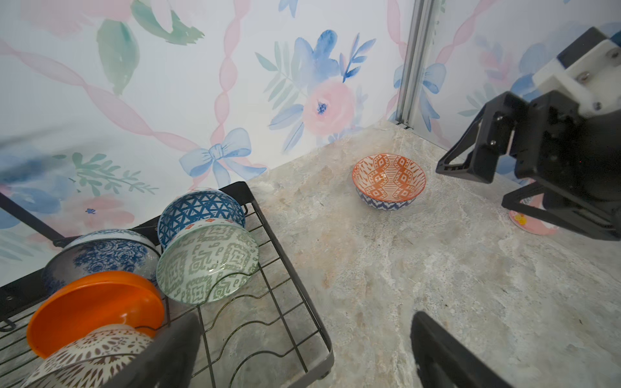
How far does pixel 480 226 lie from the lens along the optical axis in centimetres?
34.4

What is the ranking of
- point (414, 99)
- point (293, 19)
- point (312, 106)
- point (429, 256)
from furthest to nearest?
point (414, 99), point (312, 106), point (293, 19), point (429, 256)

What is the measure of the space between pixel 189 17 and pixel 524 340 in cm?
58.5

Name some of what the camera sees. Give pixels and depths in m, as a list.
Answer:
- blue triangle bowl [198,209]: 0.300 m
- blue flower bowl [100,251]: 0.308 m
- pale green bowl [208,265]: 0.318 m
- plain orange bowl [91,309]: 0.251 m

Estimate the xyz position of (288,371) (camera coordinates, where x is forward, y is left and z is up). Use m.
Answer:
(0.249, 0.019, -0.184)

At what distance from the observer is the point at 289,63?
16.65 inches

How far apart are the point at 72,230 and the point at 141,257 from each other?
0.185m

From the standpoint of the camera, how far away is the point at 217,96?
0.395 meters

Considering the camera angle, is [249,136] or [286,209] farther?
[249,136]

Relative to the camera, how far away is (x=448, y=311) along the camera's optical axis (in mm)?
270

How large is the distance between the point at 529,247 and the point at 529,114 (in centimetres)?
24.2

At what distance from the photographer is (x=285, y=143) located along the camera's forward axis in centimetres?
51.2

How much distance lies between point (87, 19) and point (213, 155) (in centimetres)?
23.3

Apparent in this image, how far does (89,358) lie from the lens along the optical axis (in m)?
0.177

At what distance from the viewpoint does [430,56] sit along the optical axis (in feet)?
1.695

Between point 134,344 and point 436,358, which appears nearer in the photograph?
point 436,358

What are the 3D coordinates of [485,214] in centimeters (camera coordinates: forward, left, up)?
(35.9, -29.8, -2.2)

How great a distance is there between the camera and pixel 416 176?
37.4 centimetres
